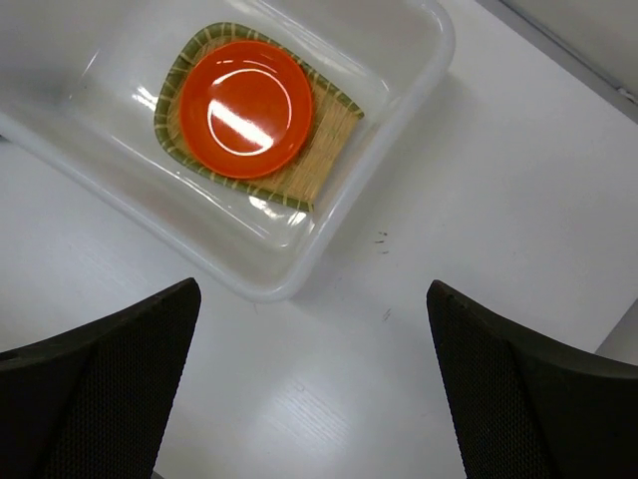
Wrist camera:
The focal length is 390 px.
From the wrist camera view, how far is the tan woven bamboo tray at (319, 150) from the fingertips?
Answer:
309 mm
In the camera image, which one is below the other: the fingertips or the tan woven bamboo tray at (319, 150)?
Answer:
the fingertips
